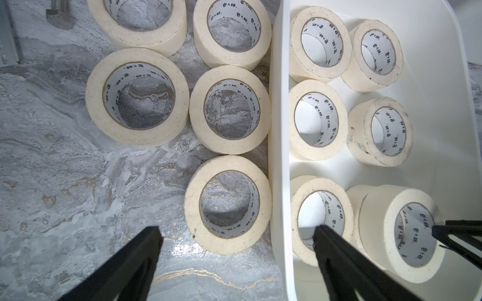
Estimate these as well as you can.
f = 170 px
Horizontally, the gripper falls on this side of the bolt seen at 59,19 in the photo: right
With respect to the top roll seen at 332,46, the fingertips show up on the left side of the frame.
